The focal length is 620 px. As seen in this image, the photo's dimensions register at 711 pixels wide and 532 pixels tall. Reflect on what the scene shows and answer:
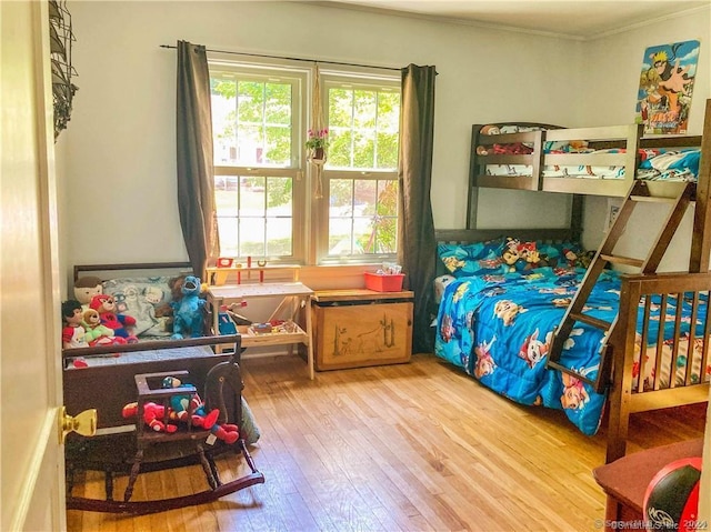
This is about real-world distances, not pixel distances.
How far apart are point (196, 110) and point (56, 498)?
116 inches

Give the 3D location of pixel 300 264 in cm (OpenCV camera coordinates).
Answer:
(-38, -1, 428)

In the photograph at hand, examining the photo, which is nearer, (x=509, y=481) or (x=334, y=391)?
(x=509, y=481)

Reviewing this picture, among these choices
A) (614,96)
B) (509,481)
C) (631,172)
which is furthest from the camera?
(614,96)

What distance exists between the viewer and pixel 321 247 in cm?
432

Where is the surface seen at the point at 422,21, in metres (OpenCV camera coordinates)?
(0.47, -1.71, 4.34)

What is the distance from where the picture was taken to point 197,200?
377 cm

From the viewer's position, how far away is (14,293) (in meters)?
0.79

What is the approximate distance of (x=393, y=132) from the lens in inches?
175

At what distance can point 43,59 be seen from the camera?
3.43 ft

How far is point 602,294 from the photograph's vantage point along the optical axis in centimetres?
379

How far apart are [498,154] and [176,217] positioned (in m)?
2.22

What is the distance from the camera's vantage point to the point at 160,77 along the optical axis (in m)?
3.74

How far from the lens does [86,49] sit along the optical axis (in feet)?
11.7

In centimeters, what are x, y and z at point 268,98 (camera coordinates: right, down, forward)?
(-57, -109, 405)

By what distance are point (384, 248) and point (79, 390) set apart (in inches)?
101

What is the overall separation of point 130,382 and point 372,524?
1105 millimetres

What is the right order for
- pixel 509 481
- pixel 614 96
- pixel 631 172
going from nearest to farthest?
pixel 509 481 < pixel 631 172 < pixel 614 96

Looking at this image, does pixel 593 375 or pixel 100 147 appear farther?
pixel 100 147

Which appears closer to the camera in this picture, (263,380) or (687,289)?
(687,289)

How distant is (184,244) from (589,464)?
262 centimetres

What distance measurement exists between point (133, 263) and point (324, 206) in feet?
4.28

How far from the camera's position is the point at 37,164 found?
1.00 m
